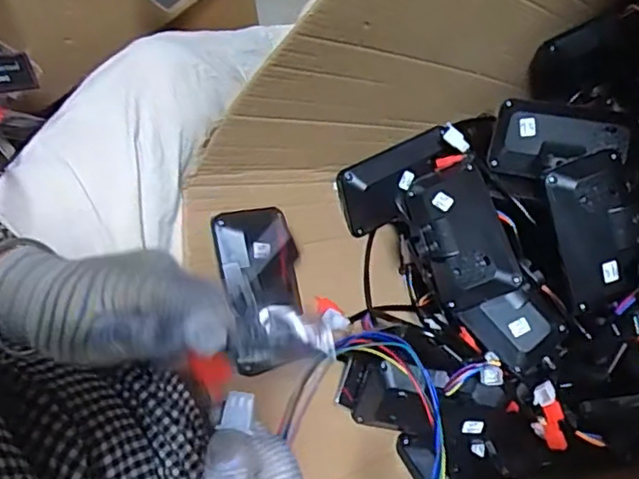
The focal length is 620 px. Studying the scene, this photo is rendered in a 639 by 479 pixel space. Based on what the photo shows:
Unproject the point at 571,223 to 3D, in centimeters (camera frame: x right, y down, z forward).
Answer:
(25.8, -1.7, 62.3)

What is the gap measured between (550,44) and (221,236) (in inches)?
15.75

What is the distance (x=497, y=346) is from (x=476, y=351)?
36mm

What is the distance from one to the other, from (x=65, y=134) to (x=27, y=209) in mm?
72

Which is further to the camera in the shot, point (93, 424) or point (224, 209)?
point (224, 209)

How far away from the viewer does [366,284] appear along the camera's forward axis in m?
0.758

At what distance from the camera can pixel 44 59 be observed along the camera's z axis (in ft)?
2.001

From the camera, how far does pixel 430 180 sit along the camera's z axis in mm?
721

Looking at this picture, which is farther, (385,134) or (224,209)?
(385,134)

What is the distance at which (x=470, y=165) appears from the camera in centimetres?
70.6

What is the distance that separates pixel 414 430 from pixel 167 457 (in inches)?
11.97

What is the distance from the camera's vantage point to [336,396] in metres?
0.652

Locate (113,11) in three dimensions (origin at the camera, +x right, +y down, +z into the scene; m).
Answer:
(-0.193, -0.214, 0.583)

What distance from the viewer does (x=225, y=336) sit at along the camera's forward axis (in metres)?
0.315

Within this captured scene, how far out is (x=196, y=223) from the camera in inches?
23.27

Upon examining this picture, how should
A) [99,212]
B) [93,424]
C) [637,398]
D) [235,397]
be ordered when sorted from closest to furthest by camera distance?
[235,397]
[93,424]
[99,212]
[637,398]

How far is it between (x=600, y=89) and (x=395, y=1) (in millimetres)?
331

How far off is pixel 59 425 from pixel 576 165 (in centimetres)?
51.9

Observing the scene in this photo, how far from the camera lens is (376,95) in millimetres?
629

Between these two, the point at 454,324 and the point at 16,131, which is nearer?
the point at 16,131

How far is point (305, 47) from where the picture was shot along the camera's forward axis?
498 millimetres

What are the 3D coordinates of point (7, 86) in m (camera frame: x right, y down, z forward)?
(-0.237, -0.116, 0.475)

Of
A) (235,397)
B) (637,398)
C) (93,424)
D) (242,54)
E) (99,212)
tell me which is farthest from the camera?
(242,54)
